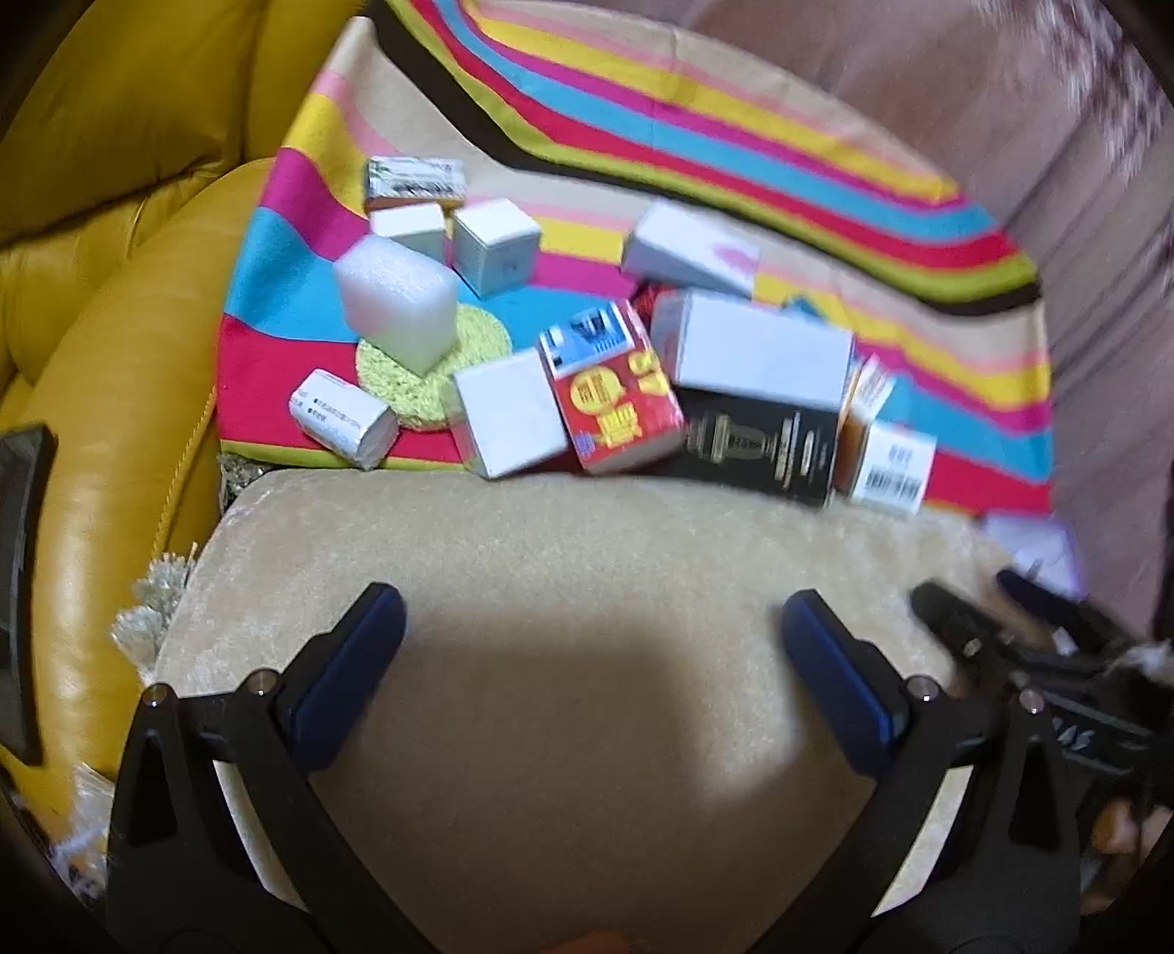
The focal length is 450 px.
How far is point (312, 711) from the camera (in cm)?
6.0
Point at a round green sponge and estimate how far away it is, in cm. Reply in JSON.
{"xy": [483, 339], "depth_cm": 21.7}
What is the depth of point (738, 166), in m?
0.454
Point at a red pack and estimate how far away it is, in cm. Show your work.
Position in the image: (617, 402)
Edge pixels: (561, 410), (660, 369)
Apparent size = √((660 − 561)² + (410 − 369)²) = 107 px
True size ≈ 3.9 cm
Depth = focal length × true size / apparent size = 450 × 3.9 / 107 = 16.4 cm
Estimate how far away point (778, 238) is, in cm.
40.3
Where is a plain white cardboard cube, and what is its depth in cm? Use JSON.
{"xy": [495, 236], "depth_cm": 22.2}
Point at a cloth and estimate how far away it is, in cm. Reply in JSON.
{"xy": [715, 81], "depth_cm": 43.4}
